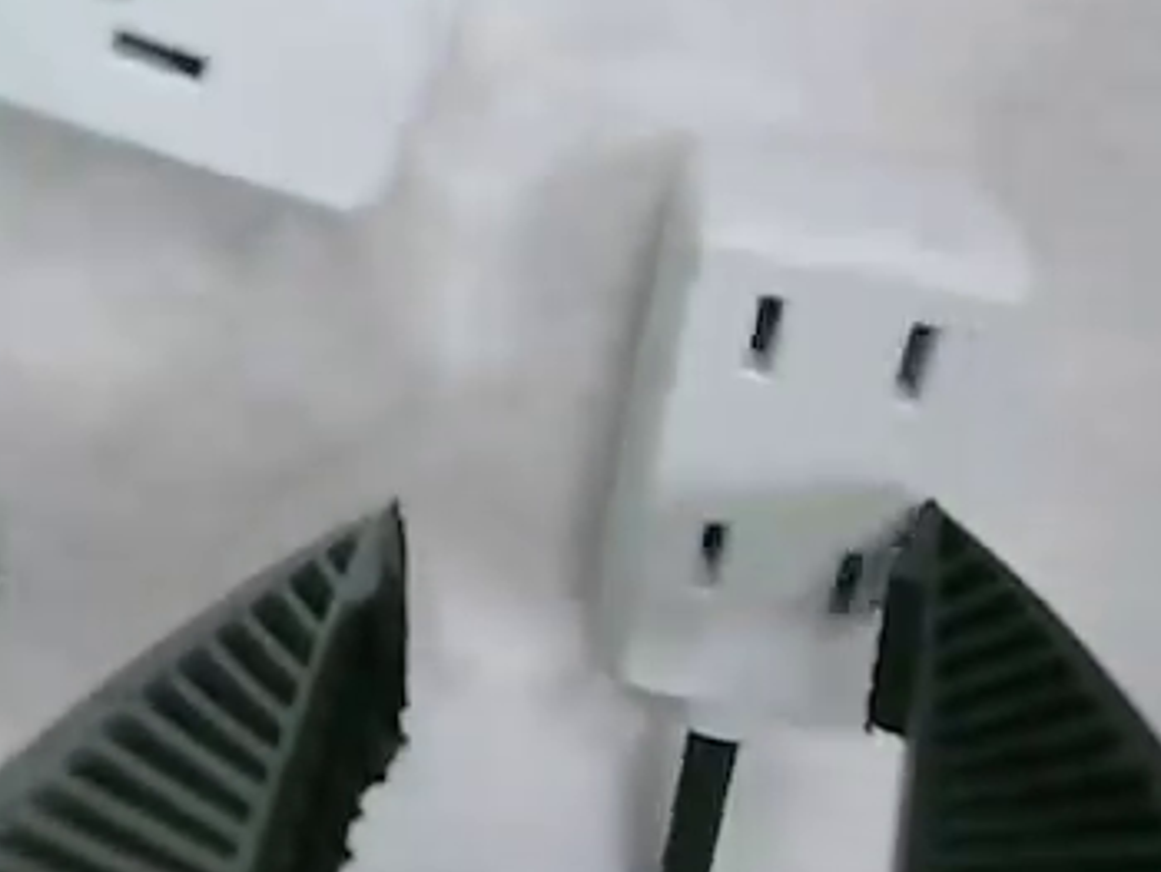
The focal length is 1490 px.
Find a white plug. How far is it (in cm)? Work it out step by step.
Pixel: (817, 306)
Opposite edges: (625, 414), (933, 481)
Apparent size = √((933 - 625)² + (481 - 414)²) = 315 px
Actual size ≈ 2.7 cm
Distance from the camera = focal length · actual size / apparent size = 1490 · 2.7 / 315 = 12.8 cm
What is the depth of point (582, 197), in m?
0.137
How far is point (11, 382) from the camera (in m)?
0.146
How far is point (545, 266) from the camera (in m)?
0.140
